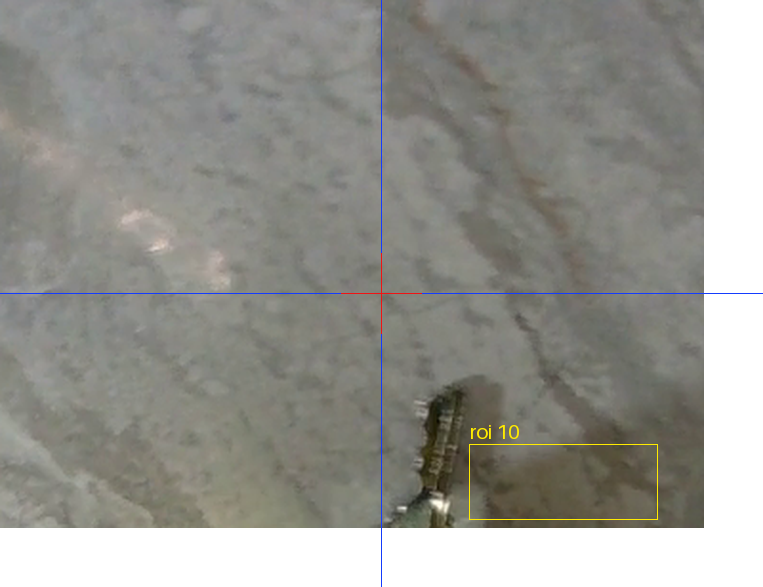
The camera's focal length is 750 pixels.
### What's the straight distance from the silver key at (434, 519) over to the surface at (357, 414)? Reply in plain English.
approx 1.5 centimetres

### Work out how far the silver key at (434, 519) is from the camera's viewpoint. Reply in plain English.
8.4 centimetres.

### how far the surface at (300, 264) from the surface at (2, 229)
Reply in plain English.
Just about 3.3 centimetres.

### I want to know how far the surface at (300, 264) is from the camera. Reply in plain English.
8.1 centimetres from the camera.

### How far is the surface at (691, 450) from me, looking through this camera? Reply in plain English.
The surface at (691, 450) sits about 8.2 centimetres away.

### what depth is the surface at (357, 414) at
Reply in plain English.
8.5 centimetres, roughly.

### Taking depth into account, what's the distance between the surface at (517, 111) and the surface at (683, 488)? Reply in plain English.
Best guess: 4.8 centimetres.

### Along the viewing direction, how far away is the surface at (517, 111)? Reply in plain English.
The camera is 7.4 centimetres from the surface at (517, 111).

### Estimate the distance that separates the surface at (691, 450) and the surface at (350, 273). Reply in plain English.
I'd say 4.4 centimetres.

